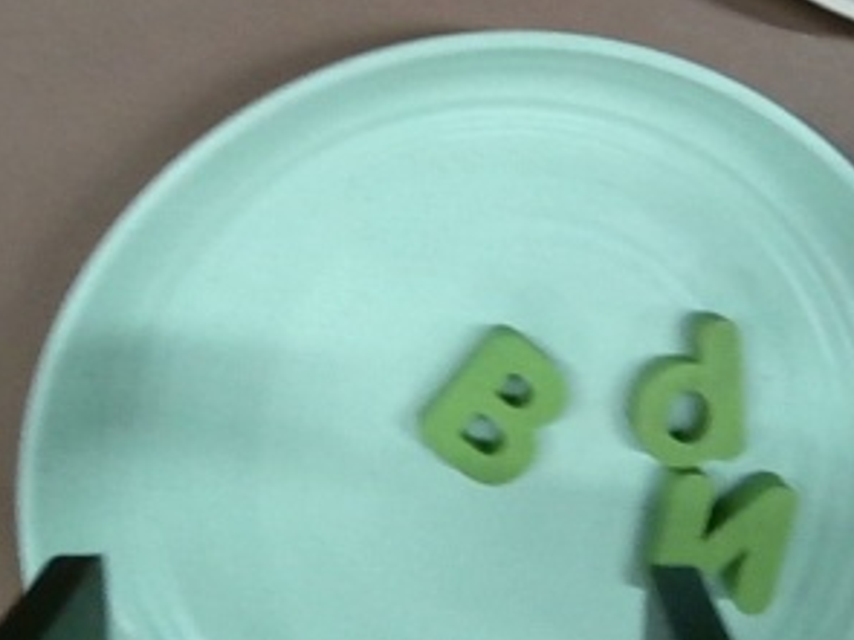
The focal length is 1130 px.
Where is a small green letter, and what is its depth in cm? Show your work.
Pixel: (505, 392)
Opposite edges: (454, 464), (543, 353)
Size in pixels = √((543 - 454)² + (464 - 353)²) = 142 px
Actual size ≈ 3.1 cm
Depth = focal length · actual size / size in pixels = 1130 · 3.1 / 142 = 24.7 cm
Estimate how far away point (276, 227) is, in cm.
23.1
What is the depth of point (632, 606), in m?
0.26
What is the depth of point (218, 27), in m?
0.23
